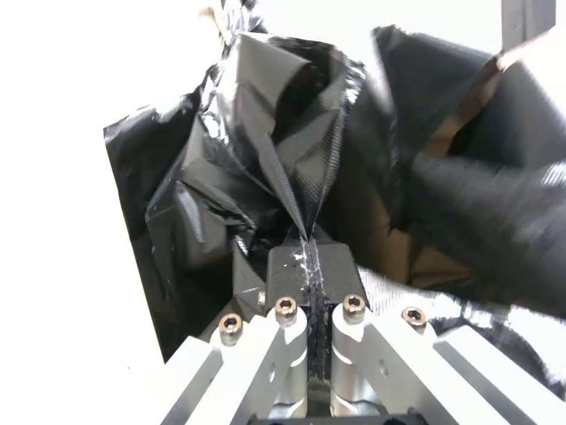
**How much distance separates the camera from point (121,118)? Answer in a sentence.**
The estimated depth of point (121,118) from the camera is 258 mm.

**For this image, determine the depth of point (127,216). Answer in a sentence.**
Judging by eye, point (127,216) is 266 mm from the camera.

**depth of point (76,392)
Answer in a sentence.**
The camera is separated from point (76,392) by 268 mm.

